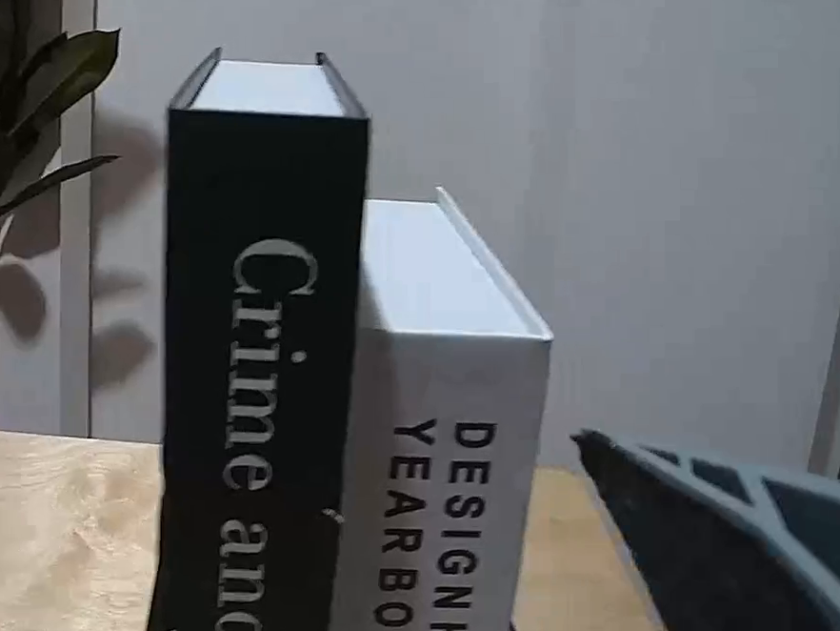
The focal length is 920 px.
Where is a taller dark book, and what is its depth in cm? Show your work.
Position in the image: (260, 554)
Edge pixels: (159, 543), (337, 552)
Span in the image = √((337 - 159)² + (552 - 543)²) = 178 px
Physical span ≈ 3.9 cm
Distance from the camera = focal length · physical span / span in the image = 920 · 3.9 / 178 = 20.2 cm
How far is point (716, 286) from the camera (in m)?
1.46
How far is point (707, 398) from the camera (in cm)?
149.7
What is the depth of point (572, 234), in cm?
145.8
